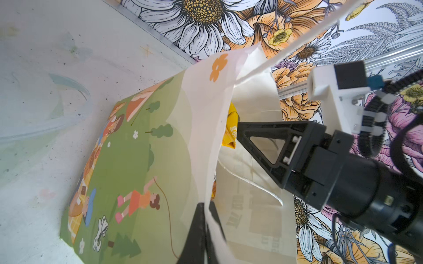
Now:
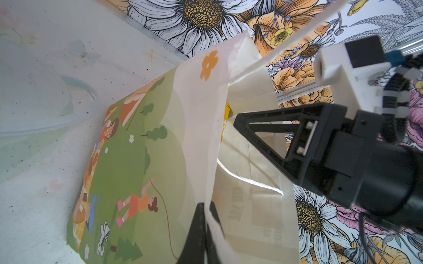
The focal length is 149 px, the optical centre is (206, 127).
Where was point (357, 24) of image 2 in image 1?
[353, 29]
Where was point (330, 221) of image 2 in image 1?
[314, 215]
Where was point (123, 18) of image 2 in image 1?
[115, 7]
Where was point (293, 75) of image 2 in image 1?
[288, 75]
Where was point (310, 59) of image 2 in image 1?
[306, 60]
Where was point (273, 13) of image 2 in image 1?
[274, 13]
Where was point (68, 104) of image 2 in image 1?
[57, 106]
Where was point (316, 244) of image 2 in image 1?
[301, 236]
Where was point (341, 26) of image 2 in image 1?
[338, 30]
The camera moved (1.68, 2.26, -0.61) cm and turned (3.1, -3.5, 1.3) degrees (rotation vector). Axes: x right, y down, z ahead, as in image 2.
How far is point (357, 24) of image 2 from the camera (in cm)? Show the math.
Same point in image 1: (353, 29)
Lens distortion: small, but non-square pixels can throw off triangulation
Estimated depth: about 43.7 cm
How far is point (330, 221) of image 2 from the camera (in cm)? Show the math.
Same point in image 1: (314, 215)
Lens distortion: small, but non-square pixels can throw off triangulation
Estimated depth: about 57.5 cm
